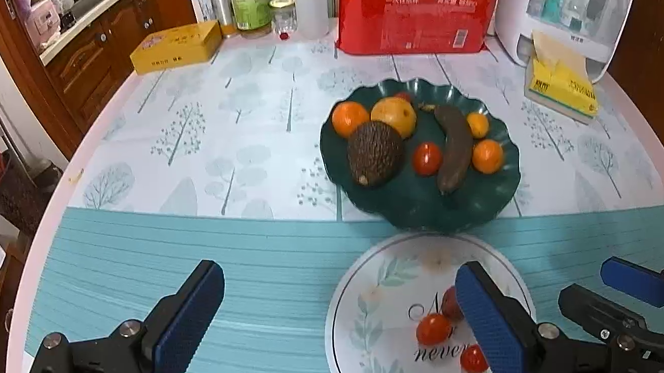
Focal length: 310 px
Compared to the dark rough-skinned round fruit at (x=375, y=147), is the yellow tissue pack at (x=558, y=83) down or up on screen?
Up
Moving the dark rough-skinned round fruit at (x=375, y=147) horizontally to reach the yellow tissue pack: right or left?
Right
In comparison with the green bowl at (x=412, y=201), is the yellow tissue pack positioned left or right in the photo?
Right
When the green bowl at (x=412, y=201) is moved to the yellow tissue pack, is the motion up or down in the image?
Up
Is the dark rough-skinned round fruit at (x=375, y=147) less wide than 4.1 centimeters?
No
